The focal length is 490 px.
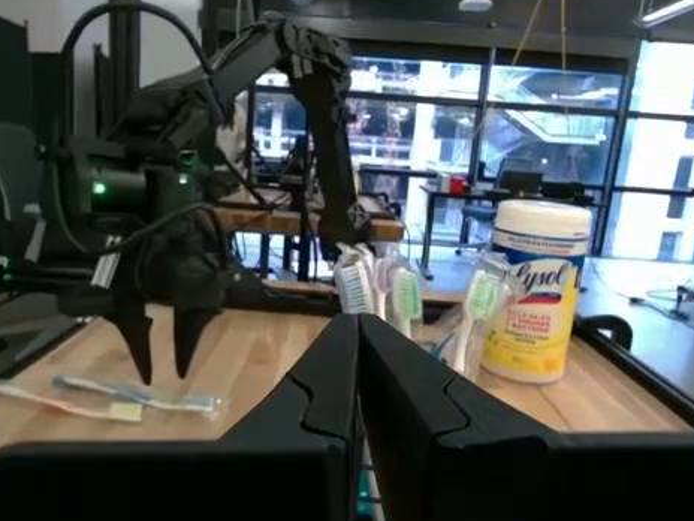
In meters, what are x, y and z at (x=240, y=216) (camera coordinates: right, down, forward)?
(-0.388, -0.160, 1.747)

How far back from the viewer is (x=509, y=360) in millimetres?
593

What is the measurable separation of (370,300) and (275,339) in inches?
15.27

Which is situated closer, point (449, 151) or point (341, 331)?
point (341, 331)

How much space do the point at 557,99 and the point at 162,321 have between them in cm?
477.8

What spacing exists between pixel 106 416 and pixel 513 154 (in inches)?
188.69

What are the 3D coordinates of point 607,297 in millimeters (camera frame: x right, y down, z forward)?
(2031, 285, 3913)

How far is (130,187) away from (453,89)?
15.222ft

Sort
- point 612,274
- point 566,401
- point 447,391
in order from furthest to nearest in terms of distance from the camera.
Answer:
point 612,274 → point 566,401 → point 447,391

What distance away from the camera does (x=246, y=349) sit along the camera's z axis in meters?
0.620

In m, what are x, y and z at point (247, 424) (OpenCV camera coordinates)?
(-0.013, 0.021, 0.062)

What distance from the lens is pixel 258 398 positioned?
50.9 cm

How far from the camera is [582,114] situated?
15.170 ft

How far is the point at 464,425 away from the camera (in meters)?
0.062

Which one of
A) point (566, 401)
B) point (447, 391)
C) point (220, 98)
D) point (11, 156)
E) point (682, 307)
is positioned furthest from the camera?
point (682, 307)

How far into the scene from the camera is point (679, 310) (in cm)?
366.9

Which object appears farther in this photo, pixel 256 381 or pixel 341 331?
pixel 256 381

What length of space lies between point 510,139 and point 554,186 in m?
0.599

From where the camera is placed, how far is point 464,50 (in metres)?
4.500

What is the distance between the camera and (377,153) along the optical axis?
474.7 cm

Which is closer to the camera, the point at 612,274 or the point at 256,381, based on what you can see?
the point at 256,381

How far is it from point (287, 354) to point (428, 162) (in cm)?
433.8

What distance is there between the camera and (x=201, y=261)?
0.410 metres
